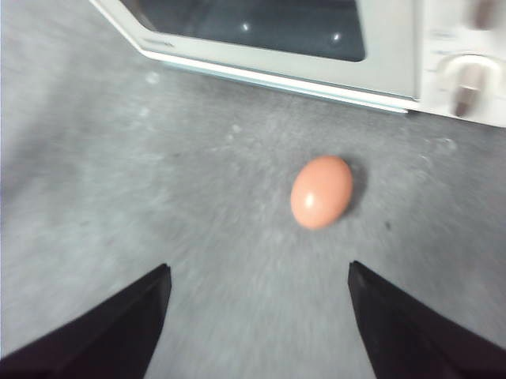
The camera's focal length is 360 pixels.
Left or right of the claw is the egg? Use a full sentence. The side of the gripper that the egg is on is the right.
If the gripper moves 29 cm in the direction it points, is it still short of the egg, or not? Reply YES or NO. NO
